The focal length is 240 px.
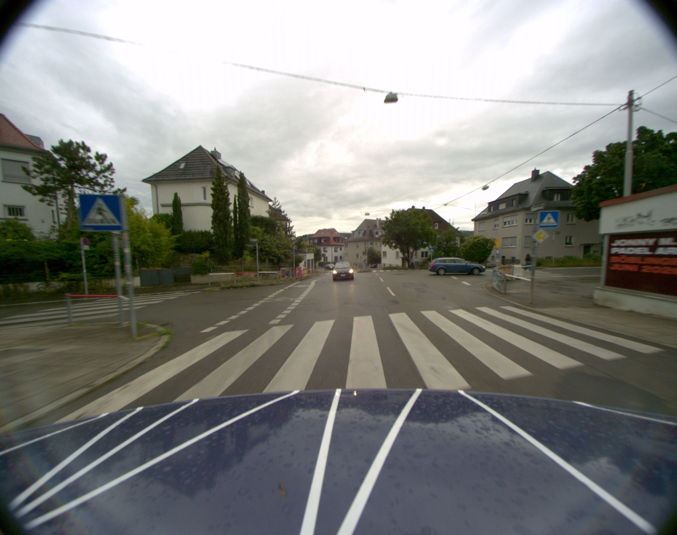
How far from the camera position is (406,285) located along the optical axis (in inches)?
557

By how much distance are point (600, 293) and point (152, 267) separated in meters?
22.9

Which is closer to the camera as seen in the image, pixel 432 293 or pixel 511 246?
pixel 432 293

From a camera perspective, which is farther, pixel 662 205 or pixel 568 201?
pixel 568 201

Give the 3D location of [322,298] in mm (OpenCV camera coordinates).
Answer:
(-782, 1315, 10956)

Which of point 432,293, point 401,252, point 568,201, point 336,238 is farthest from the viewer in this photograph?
point 336,238

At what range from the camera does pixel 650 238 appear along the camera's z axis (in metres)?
6.84

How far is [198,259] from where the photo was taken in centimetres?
1807

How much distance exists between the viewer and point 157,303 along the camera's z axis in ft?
37.3

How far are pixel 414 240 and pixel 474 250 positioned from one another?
881cm

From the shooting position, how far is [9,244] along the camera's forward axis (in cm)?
1152

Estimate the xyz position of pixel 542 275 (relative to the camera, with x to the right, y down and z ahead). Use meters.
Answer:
(15.51, 0.40, 18.23)

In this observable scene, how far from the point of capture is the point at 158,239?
15.6m

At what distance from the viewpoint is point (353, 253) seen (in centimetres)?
6885

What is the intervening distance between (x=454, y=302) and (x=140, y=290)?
17.6 metres

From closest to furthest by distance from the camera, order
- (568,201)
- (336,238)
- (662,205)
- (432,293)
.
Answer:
(662,205)
(432,293)
(568,201)
(336,238)

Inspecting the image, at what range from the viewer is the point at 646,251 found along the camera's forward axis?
6.93 m

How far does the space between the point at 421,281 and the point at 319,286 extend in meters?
6.92

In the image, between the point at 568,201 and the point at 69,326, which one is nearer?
the point at 69,326

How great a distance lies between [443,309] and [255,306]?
23.5ft

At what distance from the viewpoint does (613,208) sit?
25.4 feet

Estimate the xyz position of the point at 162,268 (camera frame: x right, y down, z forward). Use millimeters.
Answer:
(-12433, -132, 16661)

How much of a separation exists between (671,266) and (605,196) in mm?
28276
